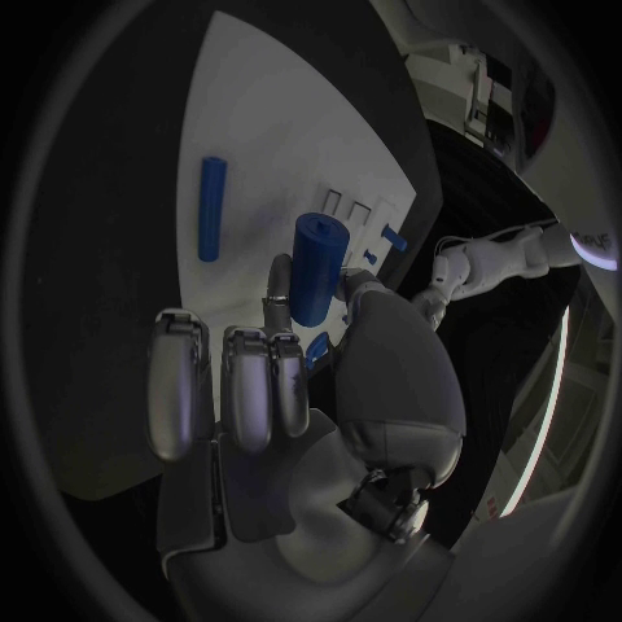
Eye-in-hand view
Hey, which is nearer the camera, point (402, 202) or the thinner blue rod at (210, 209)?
The thinner blue rod at (210, 209) is closer to the camera.
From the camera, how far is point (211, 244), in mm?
Maybe 96 mm.
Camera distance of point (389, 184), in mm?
Depth: 216 mm.
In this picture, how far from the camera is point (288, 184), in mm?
125 mm, roughly.
